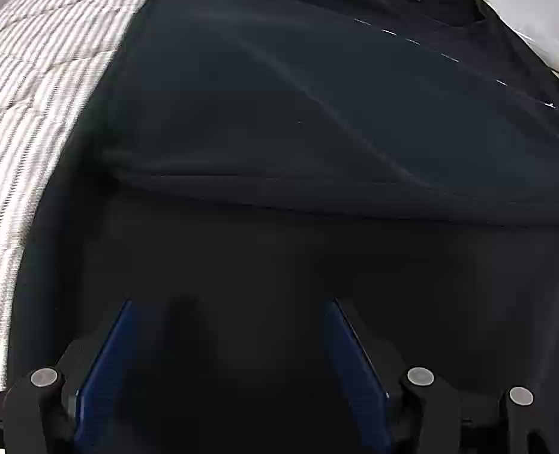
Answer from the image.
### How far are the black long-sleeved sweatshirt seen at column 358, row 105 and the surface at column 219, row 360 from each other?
16 centimeters

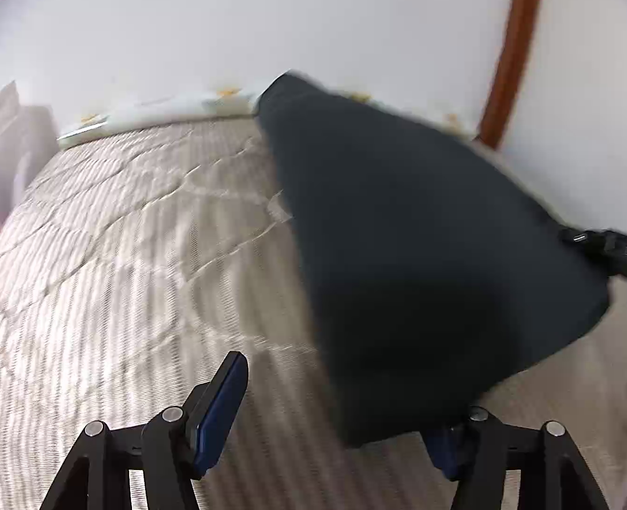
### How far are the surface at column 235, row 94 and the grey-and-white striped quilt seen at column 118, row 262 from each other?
35 centimeters

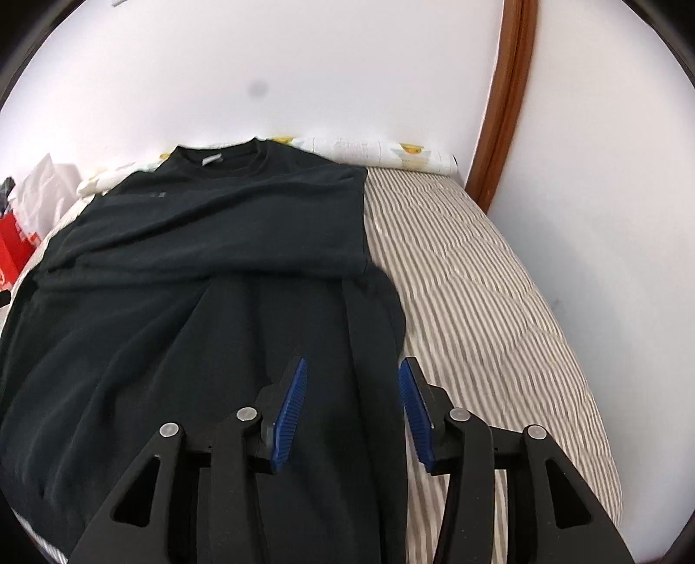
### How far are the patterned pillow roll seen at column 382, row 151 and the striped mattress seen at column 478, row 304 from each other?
35 centimeters

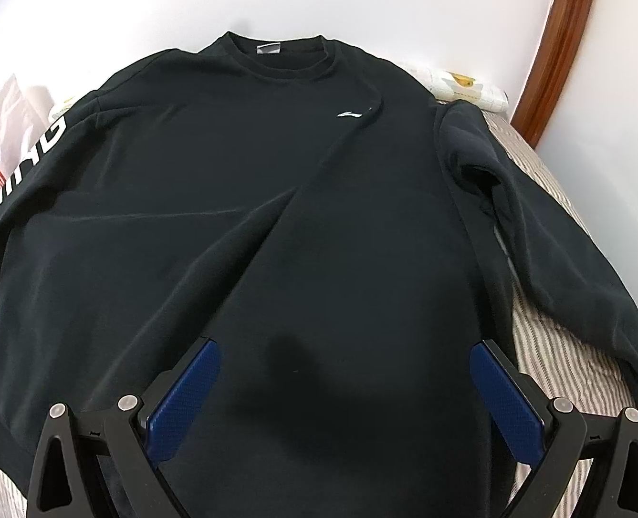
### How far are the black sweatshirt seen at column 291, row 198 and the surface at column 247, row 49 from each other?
32 centimeters

